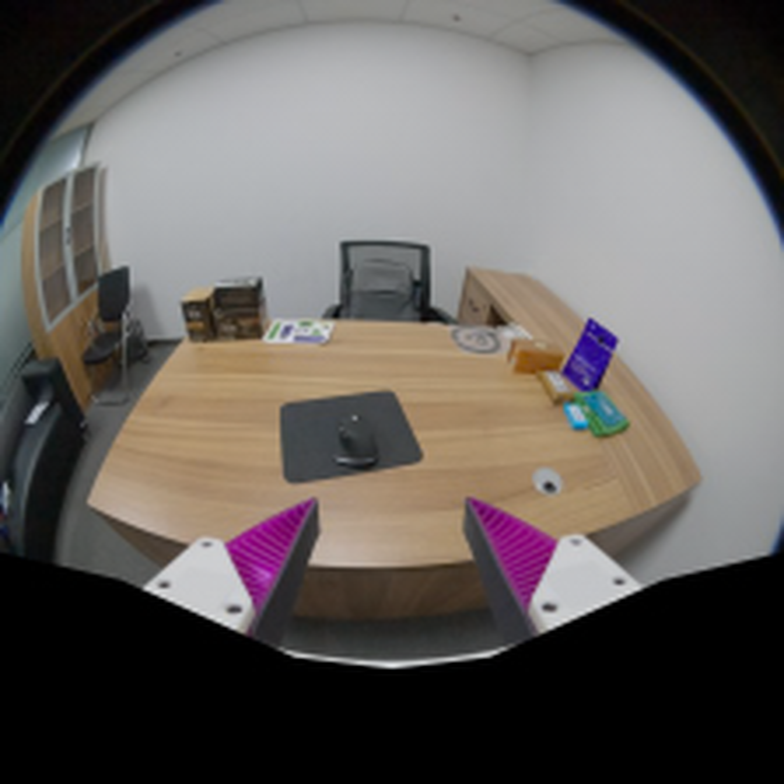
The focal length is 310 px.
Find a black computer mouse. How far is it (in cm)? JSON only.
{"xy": [355, 435], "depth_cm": 53.5}
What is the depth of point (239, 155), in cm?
129.6
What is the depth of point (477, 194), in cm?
160.5
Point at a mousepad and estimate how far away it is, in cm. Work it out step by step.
Location: (309, 428)
Edge pixels: (280, 444), (412, 427)
Size in pixels = sqrt((412 - 280)^2 + (444 - 427)^2) = 133 px
Actual size: about 26.5 cm
Distance = focal length * actual size / size in pixels = 310 * 26.5 / 133 = 61.8 cm
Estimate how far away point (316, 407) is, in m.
0.640
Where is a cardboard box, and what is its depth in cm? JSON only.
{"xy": [197, 306], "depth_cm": 72.4}
